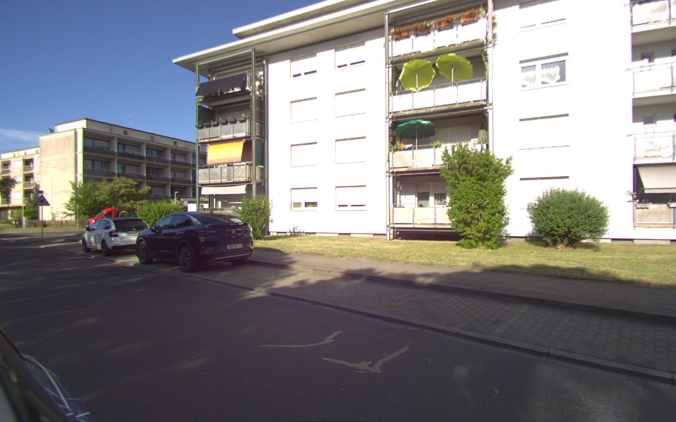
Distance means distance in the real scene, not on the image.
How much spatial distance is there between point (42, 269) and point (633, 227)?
21731 millimetres

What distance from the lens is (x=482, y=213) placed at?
1287 centimetres

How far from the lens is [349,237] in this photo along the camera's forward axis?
68.5 ft

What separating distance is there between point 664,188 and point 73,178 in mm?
55160

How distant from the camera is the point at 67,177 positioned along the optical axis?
4502 cm

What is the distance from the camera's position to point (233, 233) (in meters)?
9.43

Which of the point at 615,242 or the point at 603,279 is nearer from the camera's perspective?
the point at 603,279

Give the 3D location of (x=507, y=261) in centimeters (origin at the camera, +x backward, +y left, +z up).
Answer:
(-881, -438, -125)

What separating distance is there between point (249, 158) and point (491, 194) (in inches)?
673

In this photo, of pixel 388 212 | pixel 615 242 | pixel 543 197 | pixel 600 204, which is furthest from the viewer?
pixel 388 212

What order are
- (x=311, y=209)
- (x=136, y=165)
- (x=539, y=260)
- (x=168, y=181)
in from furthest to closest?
(x=168, y=181), (x=136, y=165), (x=311, y=209), (x=539, y=260)

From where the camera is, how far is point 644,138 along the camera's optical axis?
48.0 feet

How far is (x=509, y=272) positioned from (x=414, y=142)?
12.8 meters

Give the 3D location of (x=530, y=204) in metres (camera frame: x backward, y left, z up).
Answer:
(-16.55, -9.31, 0.22)

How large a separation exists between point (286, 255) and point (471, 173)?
289 inches

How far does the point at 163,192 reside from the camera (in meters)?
55.5

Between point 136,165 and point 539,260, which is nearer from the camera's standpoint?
point 539,260

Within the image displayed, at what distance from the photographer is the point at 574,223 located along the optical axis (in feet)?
40.3

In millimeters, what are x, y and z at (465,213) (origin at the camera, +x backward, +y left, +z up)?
(-13318, -5041, -159)

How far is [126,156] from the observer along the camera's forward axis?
160 ft

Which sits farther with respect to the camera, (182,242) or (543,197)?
(543,197)

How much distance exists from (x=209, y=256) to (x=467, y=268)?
6330mm

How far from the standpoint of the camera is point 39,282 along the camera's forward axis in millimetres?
8214
